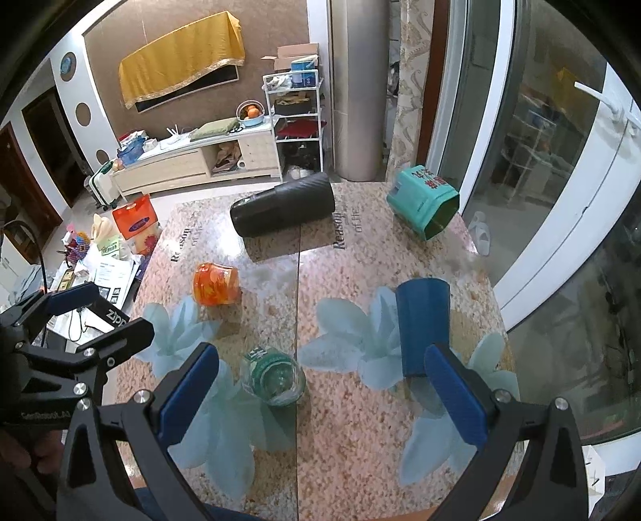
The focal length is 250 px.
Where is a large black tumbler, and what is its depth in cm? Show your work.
Location: (283, 209)
Edge pixels: (232, 223), (333, 191)
Size in pixels = √((333 − 232)² + (223 − 191)²) = 106 px
True size ≈ 17.8 cm
Distance from the camera = focal length × true size ÷ size in pixels = 250 × 17.8 ÷ 106 = 42.0 cm
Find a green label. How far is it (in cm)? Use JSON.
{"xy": [275, 377], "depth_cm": 28.9}
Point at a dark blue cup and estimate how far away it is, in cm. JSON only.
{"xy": [423, 321], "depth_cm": 26.6}
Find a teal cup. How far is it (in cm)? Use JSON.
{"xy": [425, 200], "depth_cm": 34.7}
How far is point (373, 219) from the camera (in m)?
0.45
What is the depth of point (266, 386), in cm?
27.7
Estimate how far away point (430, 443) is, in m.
0.23
